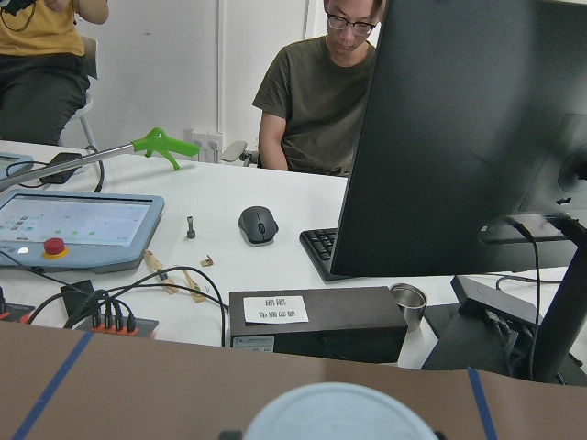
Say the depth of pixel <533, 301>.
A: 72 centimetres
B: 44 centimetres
A
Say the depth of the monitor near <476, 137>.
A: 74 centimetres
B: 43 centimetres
B
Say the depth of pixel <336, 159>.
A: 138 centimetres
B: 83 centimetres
A
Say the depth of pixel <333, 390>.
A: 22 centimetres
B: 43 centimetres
A
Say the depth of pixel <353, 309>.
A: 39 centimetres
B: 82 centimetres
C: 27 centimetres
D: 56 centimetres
D
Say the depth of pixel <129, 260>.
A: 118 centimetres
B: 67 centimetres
B
